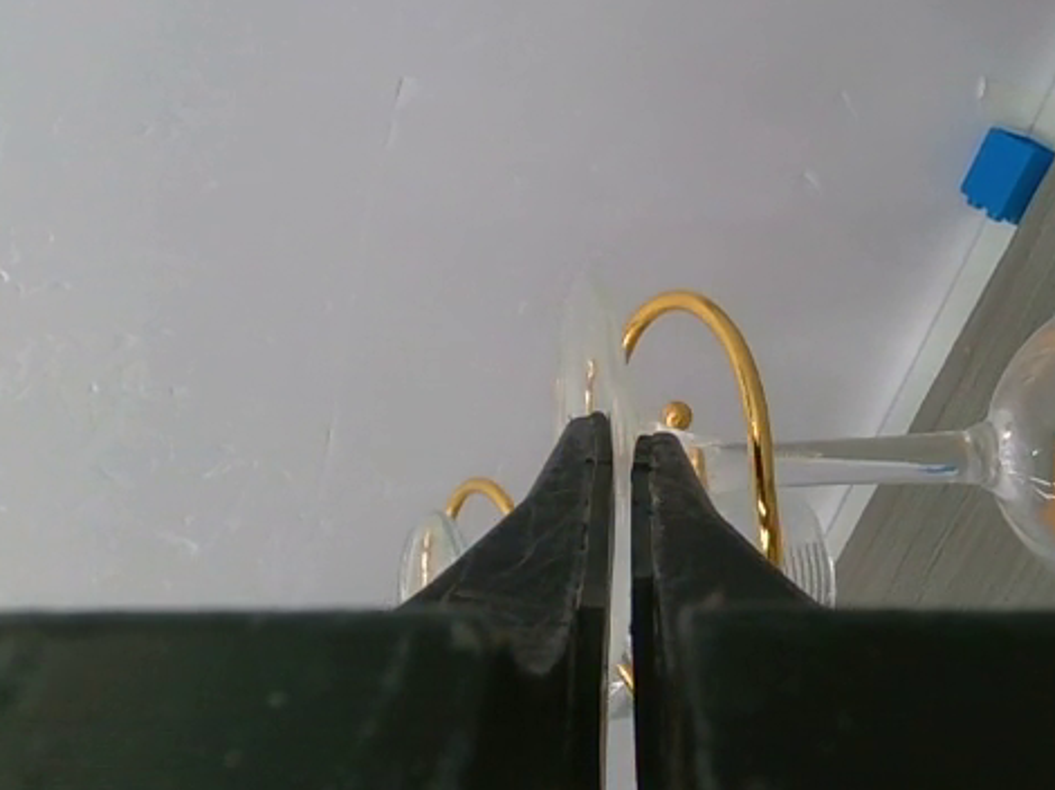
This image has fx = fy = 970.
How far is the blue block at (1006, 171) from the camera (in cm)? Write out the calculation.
True span ≈ 4.6 cm
Endpoints: (985, 215), (1025, 134)
Span in pixels = √((1025 - 985)² + (215 - 134)²) = 90 px
Distance = focal length · true span / span in pixels = 970 · 4.6 / 90 = 49.6 cm
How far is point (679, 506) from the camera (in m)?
0.109
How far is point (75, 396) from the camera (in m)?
0.382
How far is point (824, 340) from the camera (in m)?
0.548
